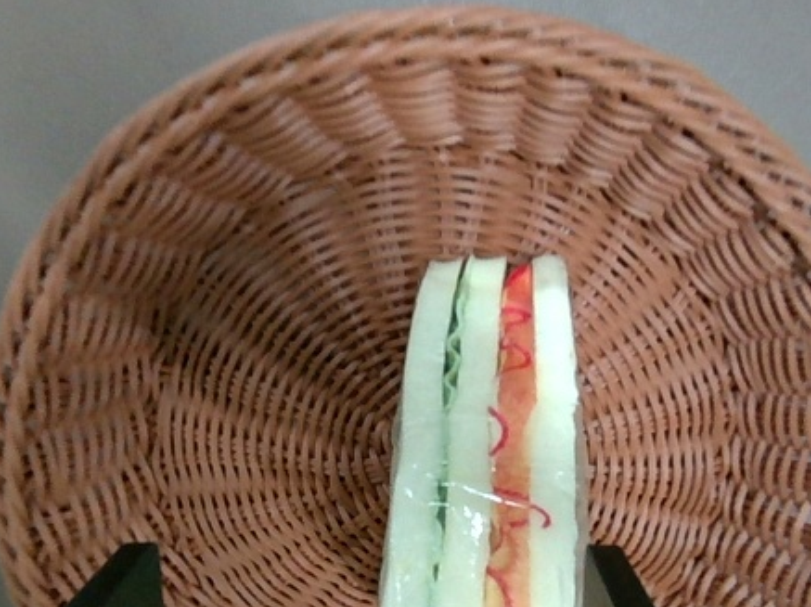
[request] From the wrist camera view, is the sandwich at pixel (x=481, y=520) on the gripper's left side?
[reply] No
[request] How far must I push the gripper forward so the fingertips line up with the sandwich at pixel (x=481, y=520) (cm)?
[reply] 2.4
